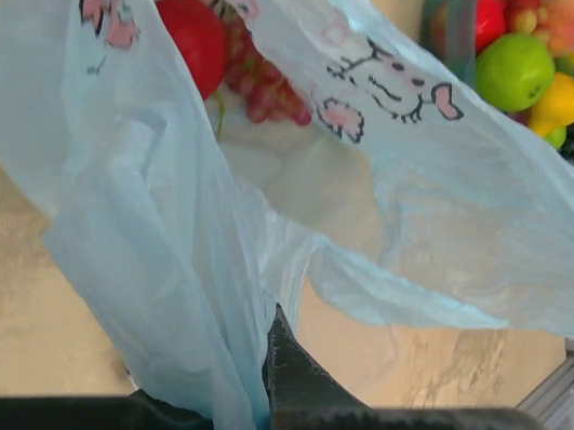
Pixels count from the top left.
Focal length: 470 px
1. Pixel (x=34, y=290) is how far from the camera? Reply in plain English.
The camera is 311mm from pixel (x=34, y=290).
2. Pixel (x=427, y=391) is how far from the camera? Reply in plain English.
The camera is 573mm from pixel (x=427, y=391).
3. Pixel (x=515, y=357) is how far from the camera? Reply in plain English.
The camera is 699mm from pixel (x=515, y=357).
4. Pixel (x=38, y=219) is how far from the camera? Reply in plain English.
The camera is 313mm from pixel (x=38, y=219).
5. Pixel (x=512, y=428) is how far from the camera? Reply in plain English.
The camera is 33mm from pixel (x=512, y=428).
